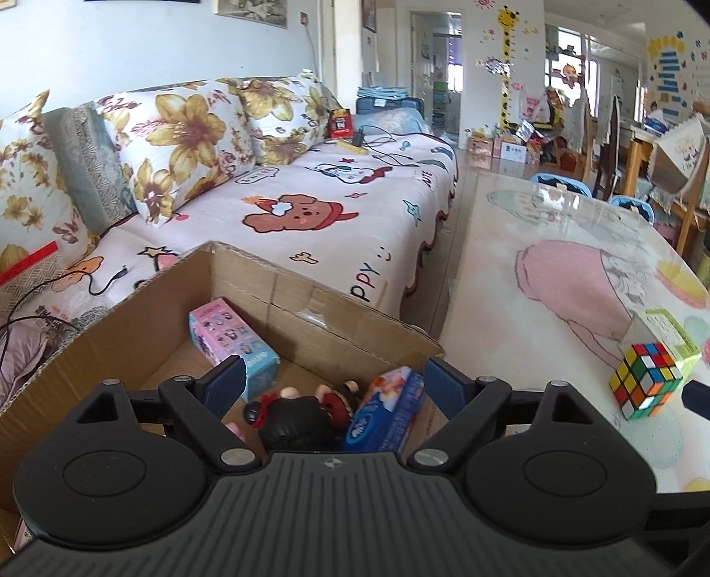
Need depth of the cardboard box at pixel (311, 302) from the camera. A rough figure will do.
Answer: 250 millimetres
Camera-to-spot at (466, 12) range? A rough figure will do.
Answer: 2782 millimetres
nearer the camera? the spot at (482, 22) or the spot at (135, 333)
Answer: The spot at (135, 333)
Measure the straight-line distance from the cardboard box at pixel (311, 302) to the spot at (174, 315). A rough figure will do.
Answer: 124 millimetres
Of the spot at (116, 347) and the spot at (87, 459), which is a longer way from the camera?
Answer: The spot at (116, 347)
Camera-to-spot at (260, 121) range? A rough figure will do.
Answer: 1061 millimetres
